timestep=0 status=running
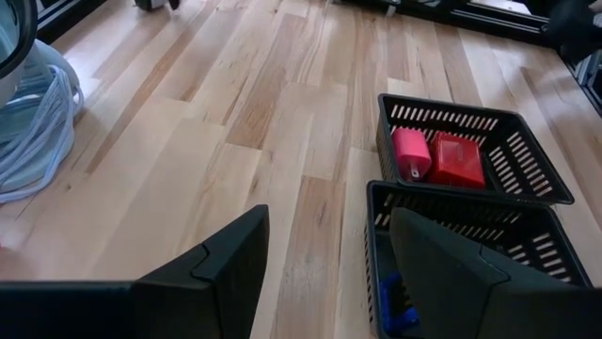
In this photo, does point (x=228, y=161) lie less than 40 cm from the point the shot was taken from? Yes
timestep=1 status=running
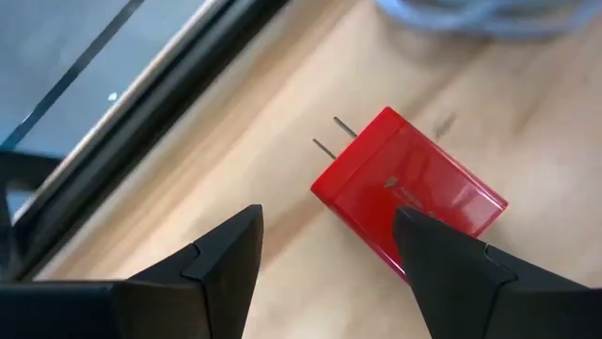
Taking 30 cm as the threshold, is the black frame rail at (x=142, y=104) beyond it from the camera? No
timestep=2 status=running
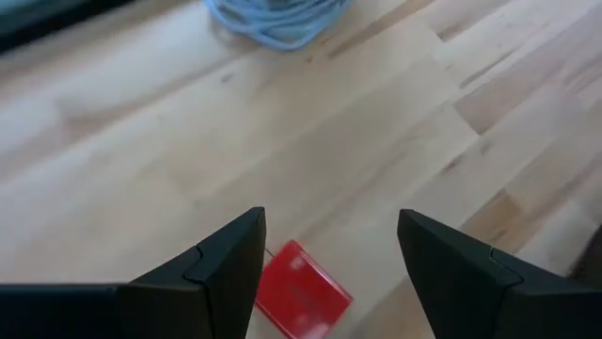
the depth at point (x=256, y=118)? 25.7 cm
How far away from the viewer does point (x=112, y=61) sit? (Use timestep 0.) 36.2 cm
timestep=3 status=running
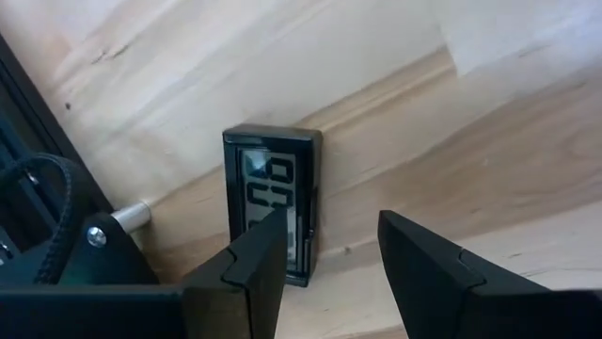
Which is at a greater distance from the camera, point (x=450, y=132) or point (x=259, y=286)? Point (x=450, y=132)
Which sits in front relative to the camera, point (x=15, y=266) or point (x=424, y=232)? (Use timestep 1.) Point (x=424, y=232)
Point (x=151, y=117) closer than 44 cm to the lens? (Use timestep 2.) Yes
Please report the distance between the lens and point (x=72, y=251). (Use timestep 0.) 22.7 cm
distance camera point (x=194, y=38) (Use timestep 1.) 15.0 cm
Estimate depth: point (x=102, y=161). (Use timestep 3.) 16.1 cm
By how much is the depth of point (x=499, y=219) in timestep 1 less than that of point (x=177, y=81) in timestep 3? 2.6 cm
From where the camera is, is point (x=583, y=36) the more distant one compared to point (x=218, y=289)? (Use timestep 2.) Yes
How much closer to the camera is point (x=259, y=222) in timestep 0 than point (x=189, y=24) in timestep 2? 18.5 cm
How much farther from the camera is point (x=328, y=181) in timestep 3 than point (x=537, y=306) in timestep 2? 8.3 cm
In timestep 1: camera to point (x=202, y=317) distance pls 5.7 cm
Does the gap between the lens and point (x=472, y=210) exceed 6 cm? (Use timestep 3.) Yes
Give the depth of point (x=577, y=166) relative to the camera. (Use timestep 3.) 10.8 cm
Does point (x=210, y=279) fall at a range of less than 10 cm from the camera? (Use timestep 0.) Yes
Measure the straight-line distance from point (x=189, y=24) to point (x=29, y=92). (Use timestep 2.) 13.9 cm
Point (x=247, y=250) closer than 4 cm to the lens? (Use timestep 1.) No
